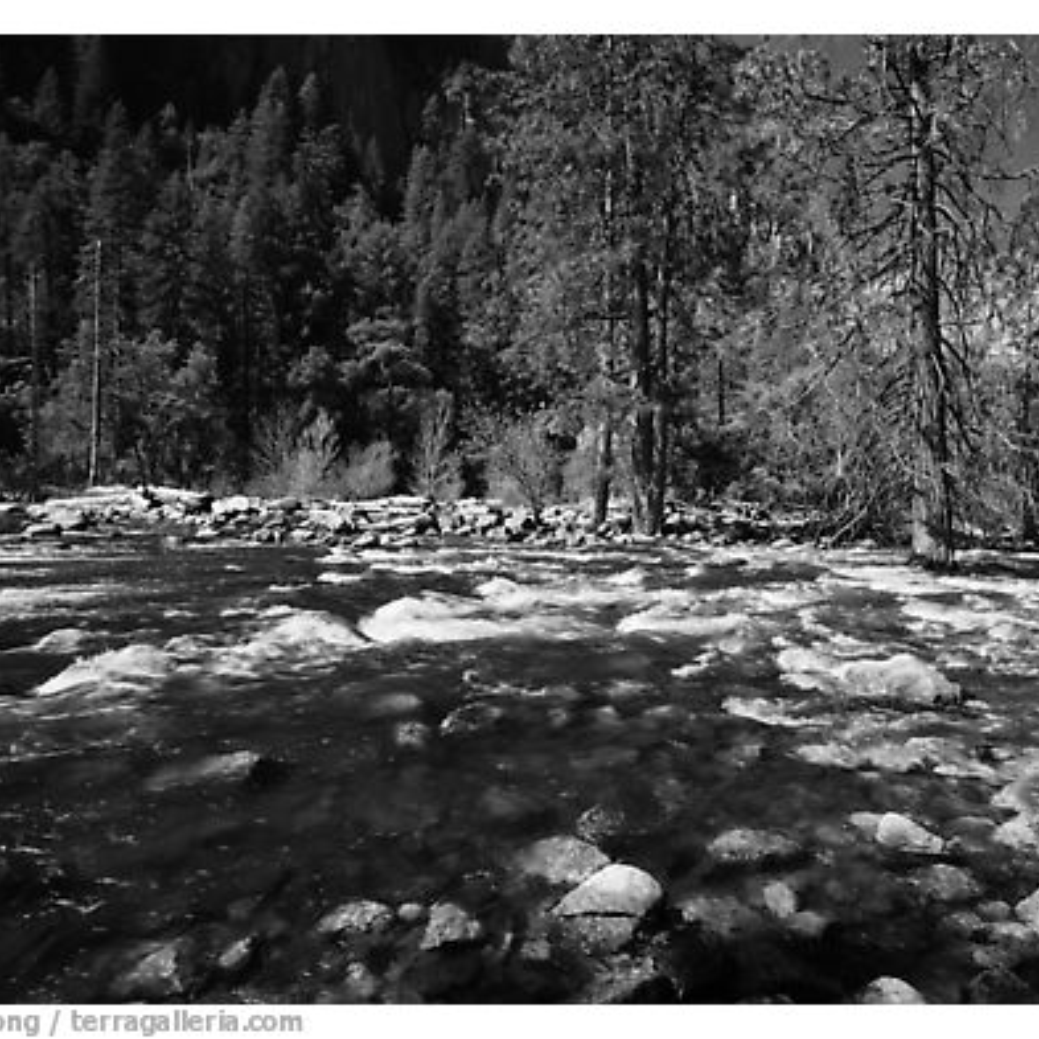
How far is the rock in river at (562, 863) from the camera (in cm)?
221.7
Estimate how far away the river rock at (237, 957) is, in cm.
174.5
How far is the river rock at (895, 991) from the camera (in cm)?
177.0
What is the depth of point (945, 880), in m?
2.15
